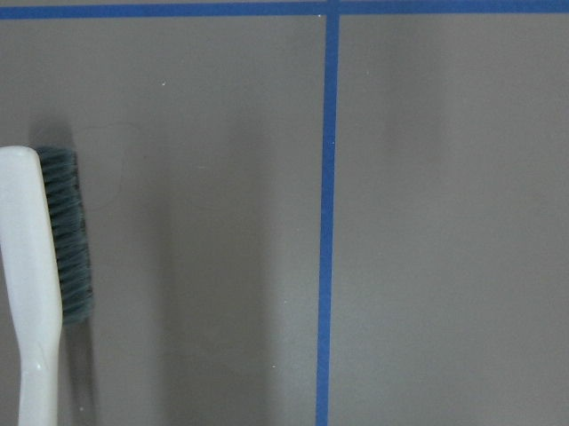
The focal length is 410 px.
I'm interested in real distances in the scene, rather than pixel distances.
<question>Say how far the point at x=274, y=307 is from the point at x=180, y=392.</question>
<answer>4.4 in</answer>
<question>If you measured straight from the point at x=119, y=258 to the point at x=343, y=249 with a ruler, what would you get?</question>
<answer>7.3 in</answer>
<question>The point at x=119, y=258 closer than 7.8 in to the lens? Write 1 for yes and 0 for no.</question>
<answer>0</answer>
